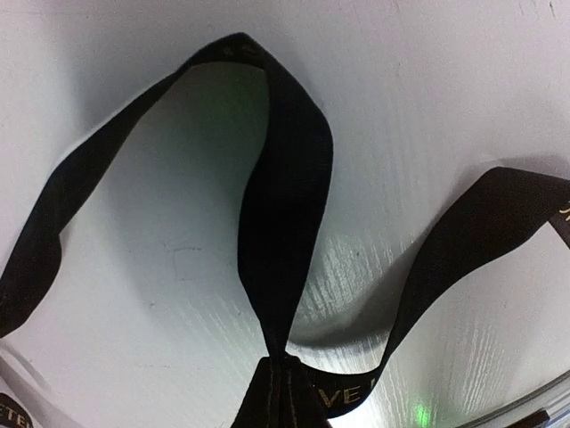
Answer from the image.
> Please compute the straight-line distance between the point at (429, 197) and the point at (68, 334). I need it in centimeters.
Looks like 17 centimeters.
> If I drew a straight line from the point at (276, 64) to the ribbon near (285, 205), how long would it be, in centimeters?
Around 4 centimeters, point to point.
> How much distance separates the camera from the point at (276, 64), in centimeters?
Its depth is about 7 centimeters.
